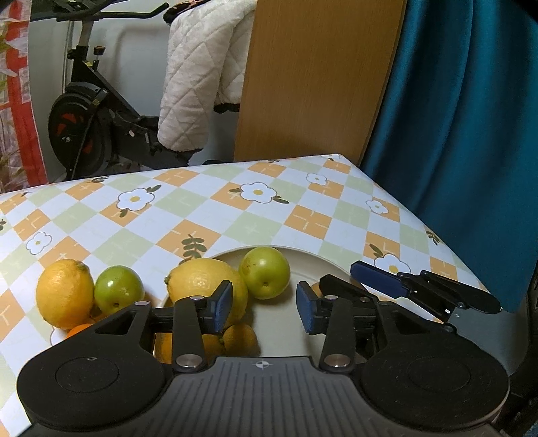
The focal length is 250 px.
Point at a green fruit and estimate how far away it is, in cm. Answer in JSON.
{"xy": [266, 277], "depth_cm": 20.9}
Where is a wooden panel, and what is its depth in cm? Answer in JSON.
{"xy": [316, 77], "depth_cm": 46.4}
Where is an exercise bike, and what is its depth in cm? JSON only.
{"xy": [87, 121], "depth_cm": 83.0}
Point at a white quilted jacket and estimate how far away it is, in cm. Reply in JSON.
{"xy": [198, 74], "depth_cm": 57.4}
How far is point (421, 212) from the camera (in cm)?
49.3
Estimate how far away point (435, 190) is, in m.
0.444
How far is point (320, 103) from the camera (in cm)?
50.1
